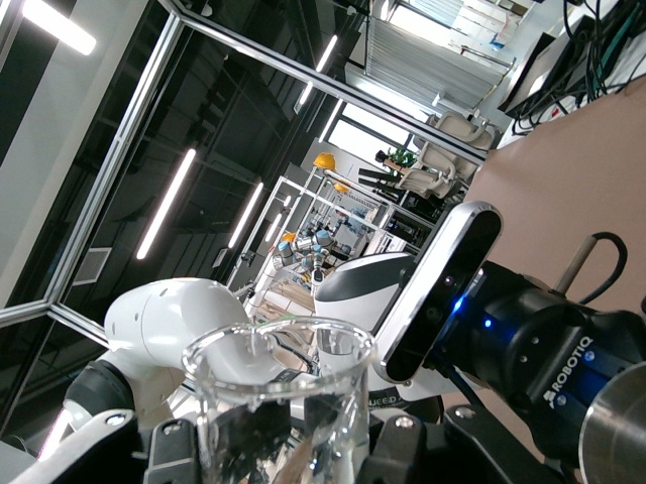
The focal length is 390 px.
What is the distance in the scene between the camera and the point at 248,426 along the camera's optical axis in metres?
0.10

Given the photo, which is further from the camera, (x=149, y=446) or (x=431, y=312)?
(x=431, y=312)

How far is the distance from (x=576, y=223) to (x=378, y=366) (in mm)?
488

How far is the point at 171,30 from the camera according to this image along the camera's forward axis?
4.459 ft

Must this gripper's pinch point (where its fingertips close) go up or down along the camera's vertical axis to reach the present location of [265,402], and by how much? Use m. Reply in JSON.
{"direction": "up", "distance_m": 0.020}

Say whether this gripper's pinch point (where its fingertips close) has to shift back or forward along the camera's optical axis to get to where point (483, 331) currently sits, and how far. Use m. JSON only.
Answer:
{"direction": "forward", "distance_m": 0.047}

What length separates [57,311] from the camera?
4.585ft

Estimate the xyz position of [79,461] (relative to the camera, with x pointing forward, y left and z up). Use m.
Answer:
(0.087, 0.055, -0.049)

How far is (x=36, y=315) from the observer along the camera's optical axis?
1.35 m

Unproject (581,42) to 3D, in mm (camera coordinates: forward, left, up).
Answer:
(814, -540, 423)

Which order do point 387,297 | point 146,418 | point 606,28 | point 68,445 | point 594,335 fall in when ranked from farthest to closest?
point 606,28
point 146,418
point 387,297
point 594,335
point 68,445

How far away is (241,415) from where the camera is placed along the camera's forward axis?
0.313 ft

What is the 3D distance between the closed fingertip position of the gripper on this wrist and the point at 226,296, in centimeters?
35.8

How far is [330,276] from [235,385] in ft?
0.77

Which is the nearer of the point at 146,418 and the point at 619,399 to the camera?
the point at 619,399

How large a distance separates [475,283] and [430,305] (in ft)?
0.16

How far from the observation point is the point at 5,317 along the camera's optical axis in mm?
1235

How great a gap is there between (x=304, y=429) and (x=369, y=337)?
0.04m

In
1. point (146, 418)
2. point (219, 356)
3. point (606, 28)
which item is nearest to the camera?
point (219, 356)

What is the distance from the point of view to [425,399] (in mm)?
274

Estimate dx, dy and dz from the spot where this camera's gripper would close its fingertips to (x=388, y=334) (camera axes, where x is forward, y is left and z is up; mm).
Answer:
(36, -43, 13)

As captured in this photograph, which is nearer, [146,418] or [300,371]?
[300,371]

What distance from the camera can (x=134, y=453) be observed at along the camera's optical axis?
100 millimetres

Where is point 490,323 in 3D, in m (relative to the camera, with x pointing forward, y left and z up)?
(0.210, -0.089, -0.043)

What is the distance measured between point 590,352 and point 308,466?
5.96 inches

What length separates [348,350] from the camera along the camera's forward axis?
0.428 feet
